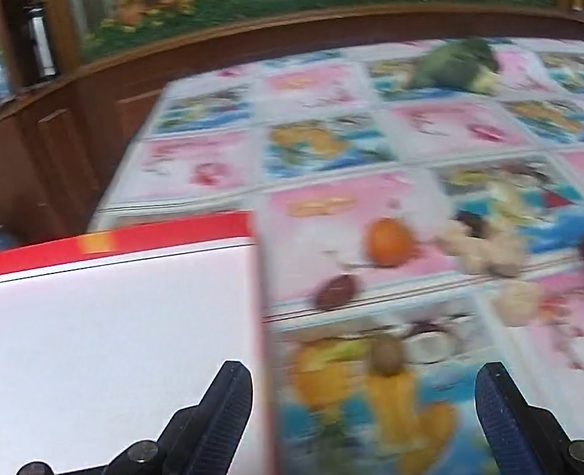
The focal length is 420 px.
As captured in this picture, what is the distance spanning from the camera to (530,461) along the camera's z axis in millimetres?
63

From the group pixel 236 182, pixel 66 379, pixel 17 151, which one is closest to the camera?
pixel 66 379

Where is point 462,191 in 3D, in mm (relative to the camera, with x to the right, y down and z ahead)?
(140, -39, 325)

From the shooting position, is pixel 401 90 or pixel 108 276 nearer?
pixel 108 276

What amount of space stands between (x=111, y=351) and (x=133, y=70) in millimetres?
1261

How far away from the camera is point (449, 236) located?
270 mm

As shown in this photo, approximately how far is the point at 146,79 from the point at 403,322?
1319 mm

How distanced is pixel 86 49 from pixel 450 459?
1.559 metres

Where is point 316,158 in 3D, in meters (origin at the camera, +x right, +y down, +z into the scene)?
(0.023, -0.076, 0.400)

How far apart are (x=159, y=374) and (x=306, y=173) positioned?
0.228 m

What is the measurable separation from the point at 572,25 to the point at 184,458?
1678 mm

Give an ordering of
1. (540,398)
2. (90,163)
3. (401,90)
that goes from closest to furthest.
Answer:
(540,398) → (401,90) → (90,163)

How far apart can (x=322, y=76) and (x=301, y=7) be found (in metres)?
0.845

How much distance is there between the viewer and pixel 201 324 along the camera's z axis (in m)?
0.250

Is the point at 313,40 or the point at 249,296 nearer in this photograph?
the point at 249,296

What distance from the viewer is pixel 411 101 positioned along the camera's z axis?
1.601ft

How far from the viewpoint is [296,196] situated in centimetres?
35.4

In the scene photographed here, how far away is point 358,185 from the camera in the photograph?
35.3 centimetres

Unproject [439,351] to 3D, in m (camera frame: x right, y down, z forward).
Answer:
(0.080, 0.063, 0.215)

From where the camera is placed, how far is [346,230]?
31.0 centimetres

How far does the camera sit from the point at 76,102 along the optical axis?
129.0 centimetres

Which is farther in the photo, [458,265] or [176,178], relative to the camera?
[176,178]

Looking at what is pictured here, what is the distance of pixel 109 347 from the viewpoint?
242 millimetres
